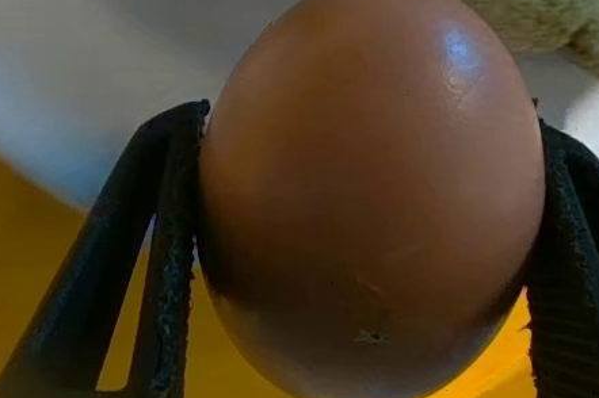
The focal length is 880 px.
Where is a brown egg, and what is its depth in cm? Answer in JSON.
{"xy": [372, 148], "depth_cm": 9.3}
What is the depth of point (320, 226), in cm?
9.5
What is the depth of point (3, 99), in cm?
12.4
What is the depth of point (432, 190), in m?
0.09
